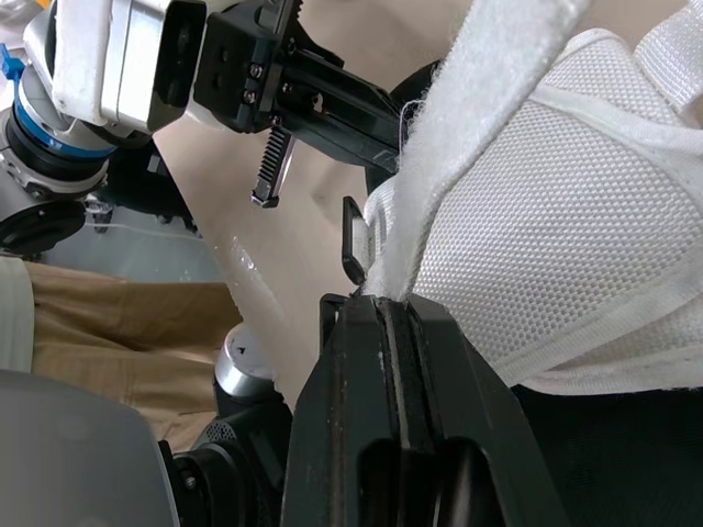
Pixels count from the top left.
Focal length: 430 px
> Quick check: how far is point 116,22 from point 137,56, in centimeters? Number only.
1.0
> Quick check: how far is point 196,299 from point 613,139, in centimeters? Number only.
83.7
> Quick check: how far is point 679,116 from point 627,288, in centimeters? Number only.
5.0
> Find the depth of point 625,64. Answer in centimeters. Number only.
12.6
> What's the depth to point 627,288, in centimeters? Number only.
10.4
> does the camera sit more than 7.6 cm from point 613,139
Yes.
> distance camera point 679,116
Answer in centimeters. Number only.
11.1
> How far is point 116,22 from where the picture was taken, in centimeters? Number only.
12.7
